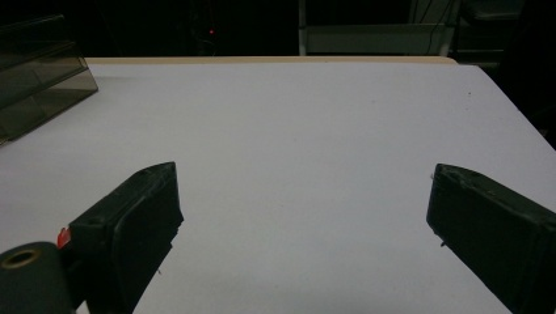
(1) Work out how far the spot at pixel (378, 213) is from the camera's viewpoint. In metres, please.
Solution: 0.190 metres or so.
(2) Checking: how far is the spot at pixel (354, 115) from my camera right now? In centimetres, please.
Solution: Maybe 29.4 centimetres.
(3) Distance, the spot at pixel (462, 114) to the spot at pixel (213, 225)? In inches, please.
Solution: The distance is about 10.1 inches.
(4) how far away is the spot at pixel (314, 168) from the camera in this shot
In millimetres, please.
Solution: Roughly 232 millimetres.
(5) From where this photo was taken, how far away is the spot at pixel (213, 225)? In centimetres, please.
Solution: Approximately 19.3 centimetres.
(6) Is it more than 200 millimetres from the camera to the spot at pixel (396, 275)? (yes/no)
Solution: No
